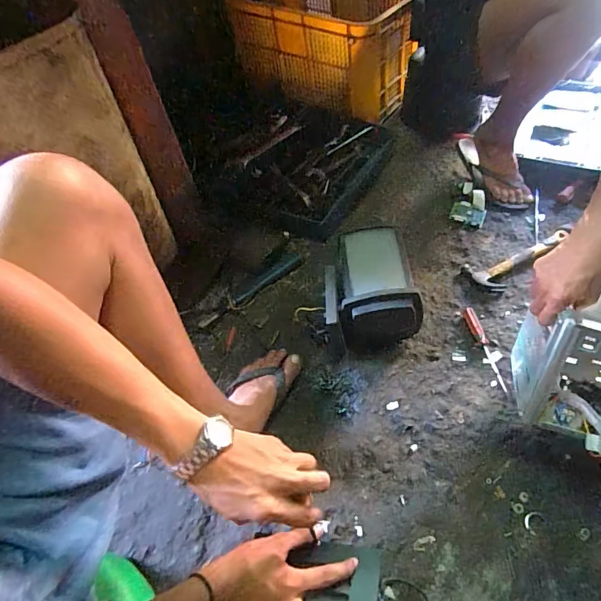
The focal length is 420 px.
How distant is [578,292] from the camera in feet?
1.652

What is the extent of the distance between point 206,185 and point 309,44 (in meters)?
0.516

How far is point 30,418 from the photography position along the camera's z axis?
0.473 metres

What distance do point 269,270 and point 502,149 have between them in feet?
2.201

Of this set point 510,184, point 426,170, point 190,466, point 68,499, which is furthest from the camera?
point 426,170

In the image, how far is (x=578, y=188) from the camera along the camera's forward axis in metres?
0.951

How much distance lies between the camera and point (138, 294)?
1.848ft

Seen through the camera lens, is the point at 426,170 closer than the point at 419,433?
No

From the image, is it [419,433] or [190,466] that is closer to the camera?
[190,466]

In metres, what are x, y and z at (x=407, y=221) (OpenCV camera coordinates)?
(0.274, -0.198, 1.017)

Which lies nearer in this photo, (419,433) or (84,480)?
(84,480)

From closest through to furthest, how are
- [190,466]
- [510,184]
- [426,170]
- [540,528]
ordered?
[190,466]
[540,528]
[510,184]
[426,170]

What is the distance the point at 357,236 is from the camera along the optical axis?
0.845m

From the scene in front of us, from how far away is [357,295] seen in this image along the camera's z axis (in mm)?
735

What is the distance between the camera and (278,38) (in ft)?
4.041

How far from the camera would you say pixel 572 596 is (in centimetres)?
53.7

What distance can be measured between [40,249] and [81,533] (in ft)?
0.991

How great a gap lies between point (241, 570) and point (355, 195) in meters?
0.843

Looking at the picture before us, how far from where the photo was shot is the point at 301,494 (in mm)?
456

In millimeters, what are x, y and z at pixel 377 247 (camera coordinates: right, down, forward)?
(159, -105, 820)

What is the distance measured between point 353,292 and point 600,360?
1.316ft

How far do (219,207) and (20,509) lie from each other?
0.747 metres

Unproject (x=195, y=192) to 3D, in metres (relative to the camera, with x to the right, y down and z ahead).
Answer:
(-0.234, -0.260, 1.069)
